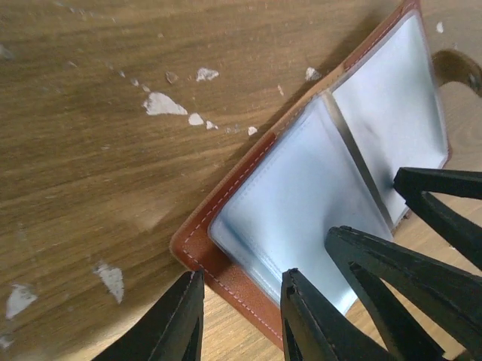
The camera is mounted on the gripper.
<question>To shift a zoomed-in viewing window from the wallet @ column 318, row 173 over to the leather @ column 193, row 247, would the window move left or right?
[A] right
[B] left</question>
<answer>B</answer>
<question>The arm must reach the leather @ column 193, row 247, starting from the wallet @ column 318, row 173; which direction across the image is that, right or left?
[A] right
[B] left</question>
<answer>B</answer>
